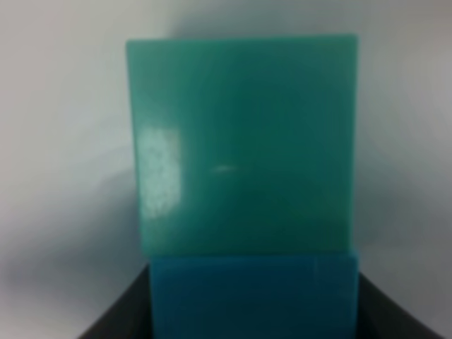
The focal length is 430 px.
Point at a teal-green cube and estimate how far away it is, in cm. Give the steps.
Pixel: (244, 121)
Edges: (241, 39), (246, 254)
Size in pixels = √((246 - 241)² + (254 - 39)²) = 215 px
Actual size ≈ 4.2 cm
Distance = focal length · actual size / size in pixels = 430 · 4.2 / 215 = 8.4 cm
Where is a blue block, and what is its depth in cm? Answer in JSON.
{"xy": [299, 296], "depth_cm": 8.8}
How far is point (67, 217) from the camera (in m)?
0.121
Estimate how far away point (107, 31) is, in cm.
11.4
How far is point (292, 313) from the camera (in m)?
0.089
